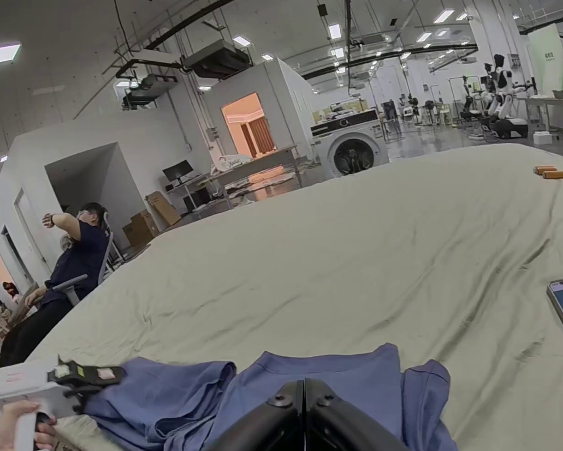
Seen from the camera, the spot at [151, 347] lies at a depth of 434 millimeters.
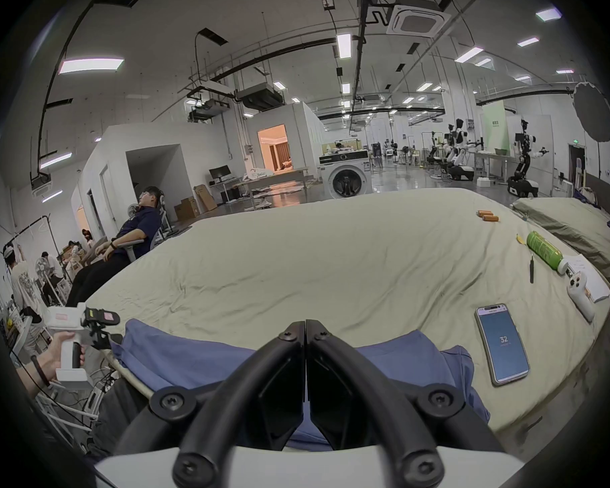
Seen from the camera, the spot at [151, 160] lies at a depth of 4534 millimeters.
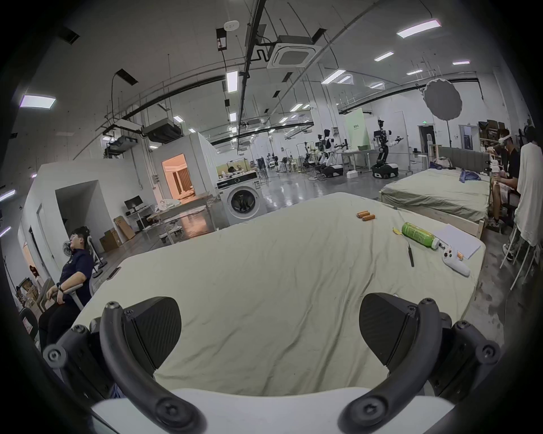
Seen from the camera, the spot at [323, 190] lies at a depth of 3695 millimeters.
